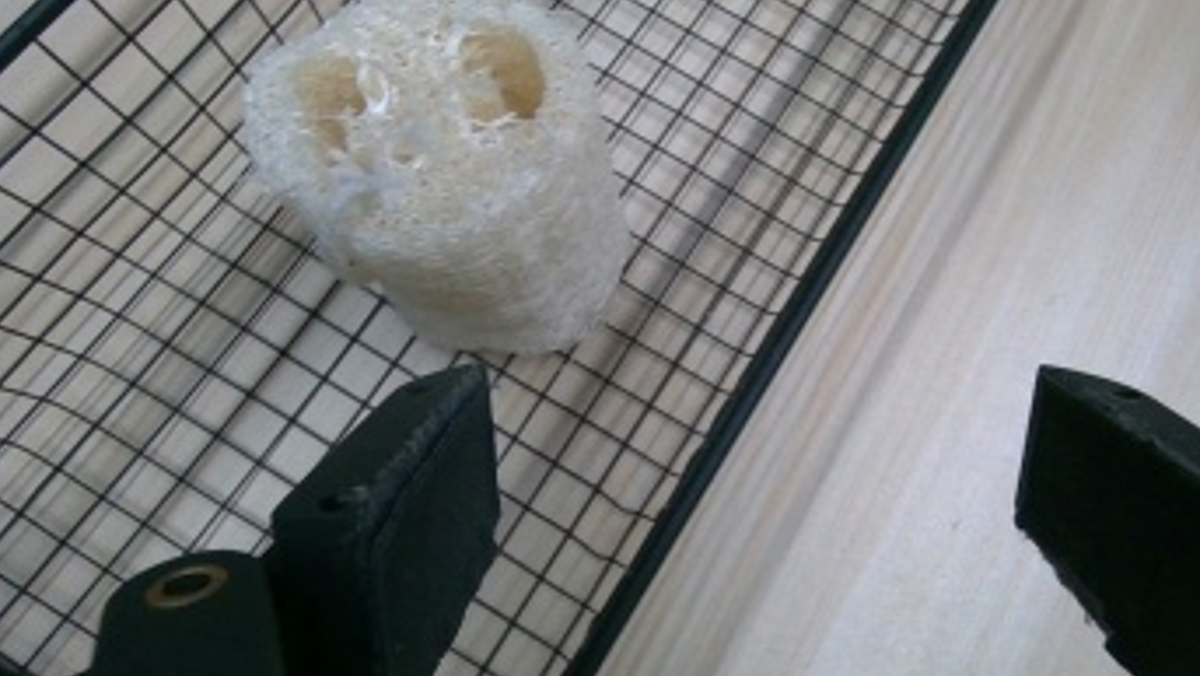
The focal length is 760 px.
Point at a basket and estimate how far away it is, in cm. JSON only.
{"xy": [176, 359], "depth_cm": 19.8}
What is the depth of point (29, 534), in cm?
18.5
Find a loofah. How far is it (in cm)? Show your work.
Location: (421, 113)
Endpoints: (293, 208), (604, 139)
Span in pixels = sqrt((604 - 293)**2 + (208 - 139)**2) = 319 px
Real span ~ 5.5 cm
Depth = focal length * real span / span in pixels = 760 * 5.5 / 319 = 13.1 cm
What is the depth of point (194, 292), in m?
0.20
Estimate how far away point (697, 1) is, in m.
0.24
